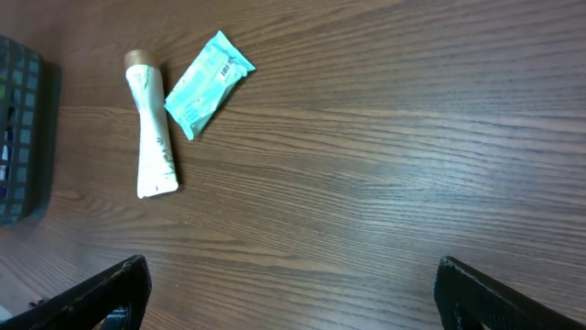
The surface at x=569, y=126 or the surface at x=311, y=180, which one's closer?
Checking the surface at x=311, y=180 against the surface at x=569, y=126, the one with less depth is the surface at x=569, y=126.
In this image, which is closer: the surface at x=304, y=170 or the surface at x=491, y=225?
In the comparison between the surface at x=304, y=170 and the surface at x=491, y=225, the closer to the camera is the surface at x=491, y=225.
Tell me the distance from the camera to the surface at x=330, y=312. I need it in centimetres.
The picture puts the surface at x=330, y=312 at a depth of 29.4 cm.
